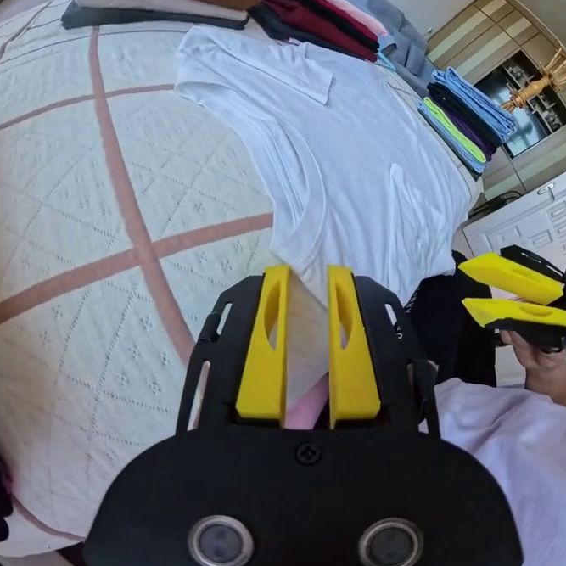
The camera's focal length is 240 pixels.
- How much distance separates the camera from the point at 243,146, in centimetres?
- Roughly 20.4 cm from the viewpoint.
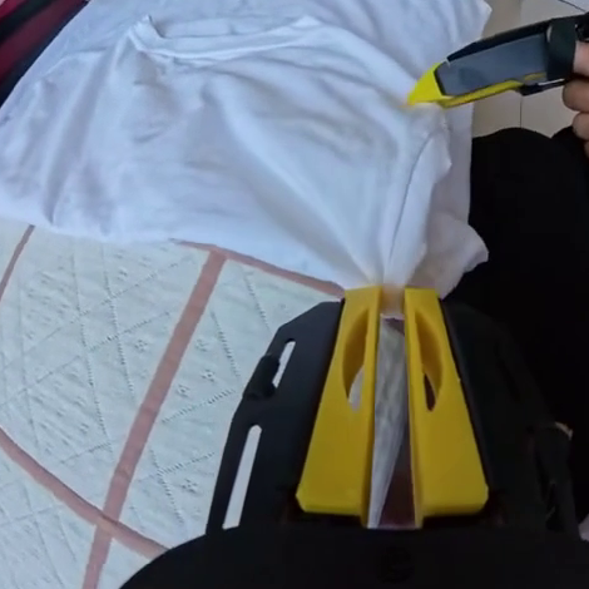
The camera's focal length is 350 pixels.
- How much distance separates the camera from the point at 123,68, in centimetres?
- Roughly 32.1 cm from the viewpoint.
